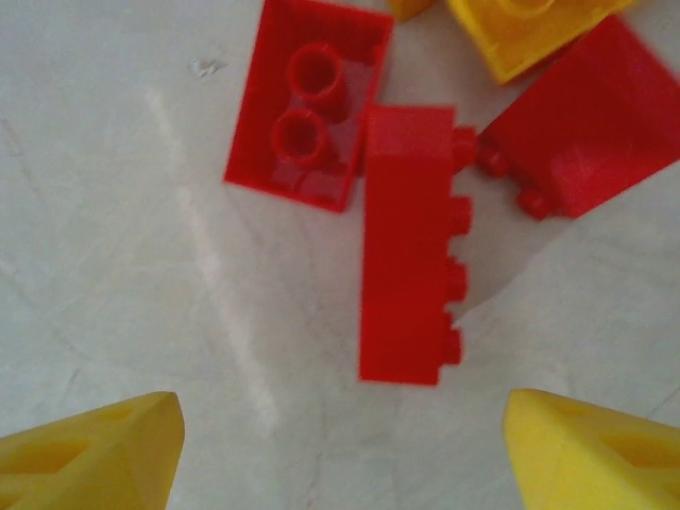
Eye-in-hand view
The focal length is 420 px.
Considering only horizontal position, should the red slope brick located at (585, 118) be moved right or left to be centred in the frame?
Left

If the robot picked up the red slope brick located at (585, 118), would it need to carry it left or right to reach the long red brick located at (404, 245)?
Left

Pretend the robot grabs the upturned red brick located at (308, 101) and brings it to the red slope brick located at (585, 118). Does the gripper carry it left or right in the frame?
Right

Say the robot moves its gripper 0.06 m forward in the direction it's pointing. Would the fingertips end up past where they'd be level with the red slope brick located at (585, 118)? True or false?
True

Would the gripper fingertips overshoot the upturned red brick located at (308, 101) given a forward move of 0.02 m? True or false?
False

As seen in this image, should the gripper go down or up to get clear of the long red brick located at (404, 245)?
Down

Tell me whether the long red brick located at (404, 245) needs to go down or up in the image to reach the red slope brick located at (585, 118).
Up

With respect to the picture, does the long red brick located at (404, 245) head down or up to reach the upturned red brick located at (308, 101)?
Up

